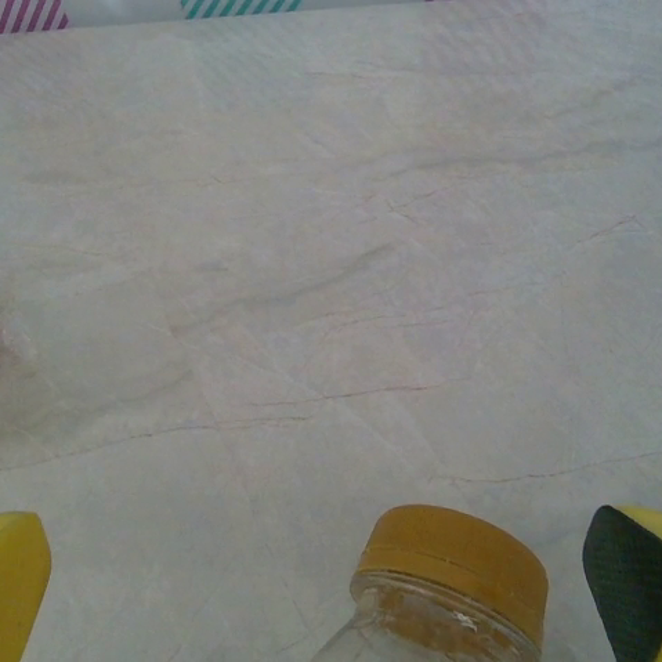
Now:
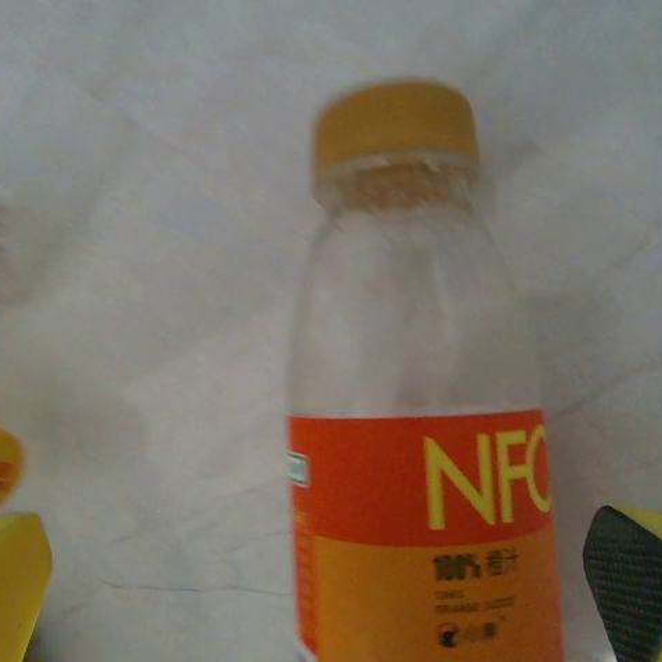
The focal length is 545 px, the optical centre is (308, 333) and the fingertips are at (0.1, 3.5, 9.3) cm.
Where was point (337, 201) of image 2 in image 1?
[371, 605]
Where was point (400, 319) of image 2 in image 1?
out of view
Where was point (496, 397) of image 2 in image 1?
out of view
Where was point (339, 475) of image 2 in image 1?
out of view
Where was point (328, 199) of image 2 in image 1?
[361, 595]
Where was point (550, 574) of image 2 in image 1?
out of view
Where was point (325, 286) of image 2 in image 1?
out of view
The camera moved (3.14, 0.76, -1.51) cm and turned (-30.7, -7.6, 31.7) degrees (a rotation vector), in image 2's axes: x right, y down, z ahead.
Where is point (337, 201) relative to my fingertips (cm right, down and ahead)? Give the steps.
In image 1: (371, 605)
Lens distortion: small
Without the rotation = (371, 605) rotated by (30.7, 7.6, -31.7) degrees = (486, 222)
Parallax in x = 486 - 337 = 149 px
Pixels from centre = 486 - 308 = 178 px
Depth = (focal length · move right - pixels from centre · move ahead) / parallax = (545 · 3.14 - 178 · (-1.51)) / 149 = (1711.3 - (-268.78)) / 149 = 1980.08 / 149 = 13.3 cm
Right of the camera = (x - centre x) · depth / focal length = (337 - 308) · 13.3 / 545 = 0.7 cm
Down from the camera = (y - centre y) · depth / focal length = (201 - 333) · 13.3 / 545 = -3.2 cm
From the fingertips = (right, down, depth) - fingertips = (0.7, -3.2, 13.3) - (0.1, 3.5, 9.3) = (0.6, -6.7, 4.0) cm
Between the fingers? no
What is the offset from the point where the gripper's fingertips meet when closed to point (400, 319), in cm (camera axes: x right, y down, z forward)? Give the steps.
In image 1: out of view, so can't triangulate
Depth ≈ 10.9 cm
Right of the camera = (x - centre x) · depth / focal length = (400 - 308) · 10.9 / 545 = 1.8 cm
Down from the camera = (y - centre y) · depth / focal length = (319 - 333) · 10.9 / 545 = -0.3 cm
From the fingertips = (right, down, depth) - fingertips = (1.8, -0.3, 10.9) - (0.1, 3.5, 9.3) = (1.7, -3.8, 1.6) cm
Between the fingers? no
